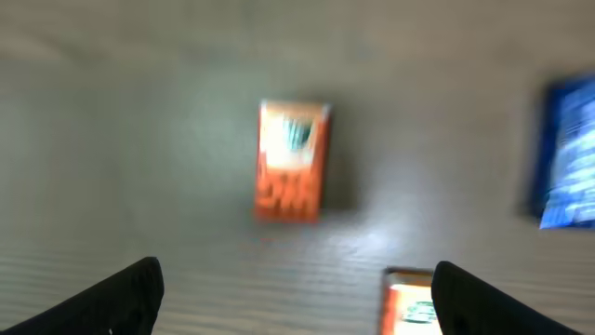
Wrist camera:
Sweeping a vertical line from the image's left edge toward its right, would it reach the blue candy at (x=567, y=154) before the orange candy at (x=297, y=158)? no
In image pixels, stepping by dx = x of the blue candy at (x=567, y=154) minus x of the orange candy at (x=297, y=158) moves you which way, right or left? right
